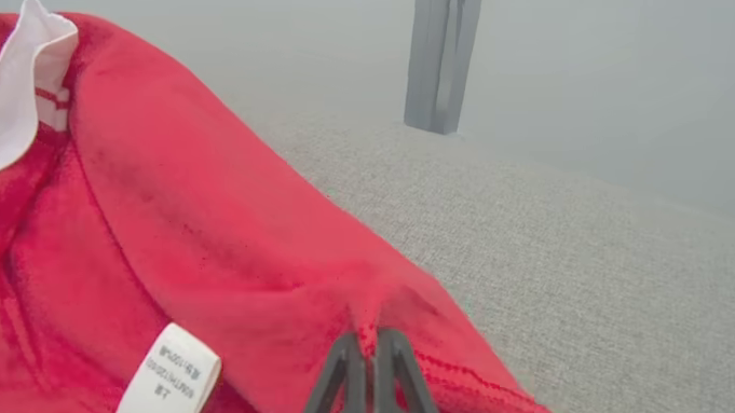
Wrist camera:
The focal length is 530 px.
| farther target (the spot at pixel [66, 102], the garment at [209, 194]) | spot at pixel [66, 102] |
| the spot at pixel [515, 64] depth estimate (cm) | 60.3 |
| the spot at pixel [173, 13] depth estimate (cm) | 77.4 |
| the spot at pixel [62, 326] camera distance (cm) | 16.3 |
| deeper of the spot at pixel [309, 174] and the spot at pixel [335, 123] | spot at pixel [335, 123] |
